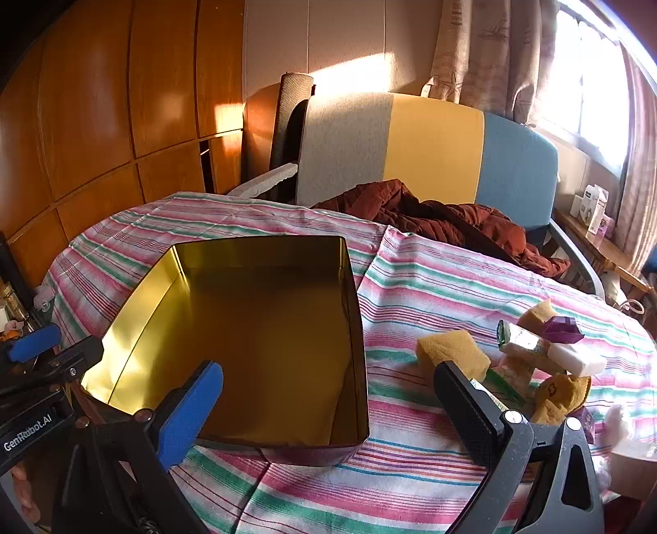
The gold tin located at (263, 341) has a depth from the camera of 27.2 cm.
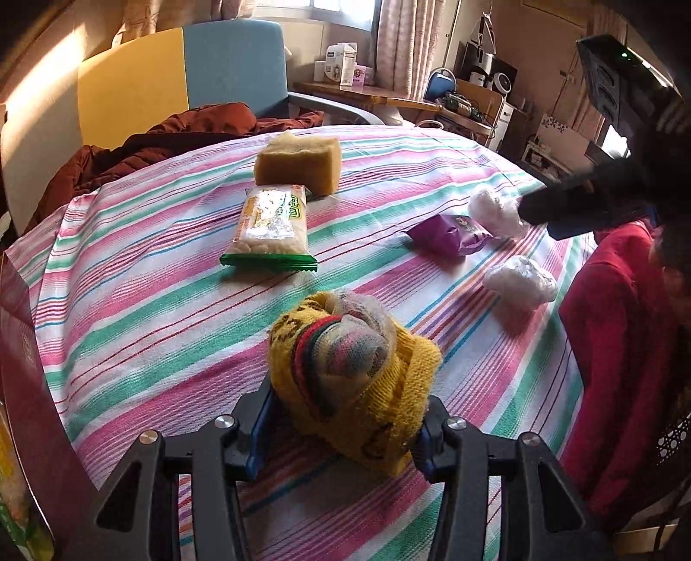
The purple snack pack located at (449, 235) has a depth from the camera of 17.7 cm.
